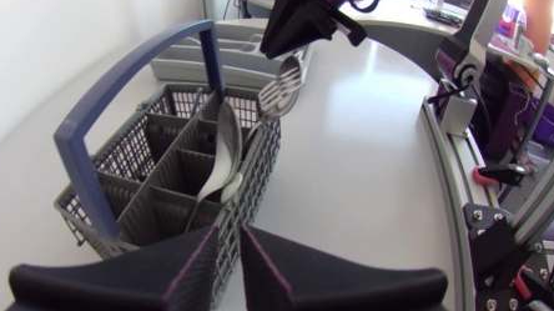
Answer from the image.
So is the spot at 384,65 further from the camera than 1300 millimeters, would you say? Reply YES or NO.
NO

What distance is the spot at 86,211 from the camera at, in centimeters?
15.2 centimeters

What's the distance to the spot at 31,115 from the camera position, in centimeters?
50.2 centimeters

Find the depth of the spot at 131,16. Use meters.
0.838 meters

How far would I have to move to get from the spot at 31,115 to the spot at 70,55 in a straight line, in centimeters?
22.1 centimeters

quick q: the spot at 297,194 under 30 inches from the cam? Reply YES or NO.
YES

